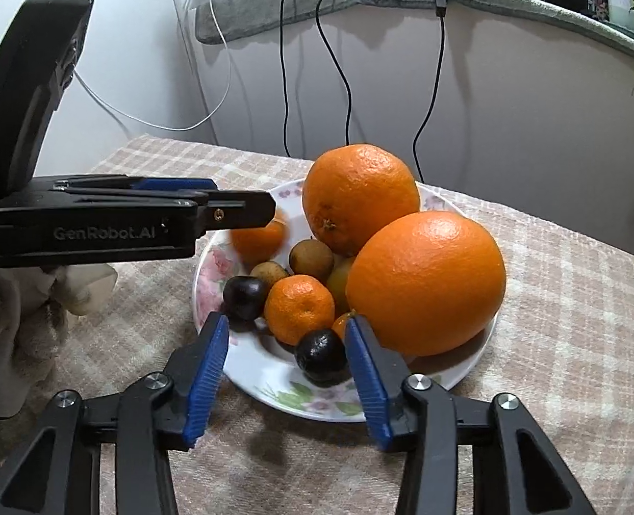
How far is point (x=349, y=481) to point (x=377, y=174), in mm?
Roughly 158 millimetres.
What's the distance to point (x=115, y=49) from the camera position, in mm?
Roughly 344 millimetres.
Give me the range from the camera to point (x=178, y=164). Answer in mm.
Roughly 348 millimetres.
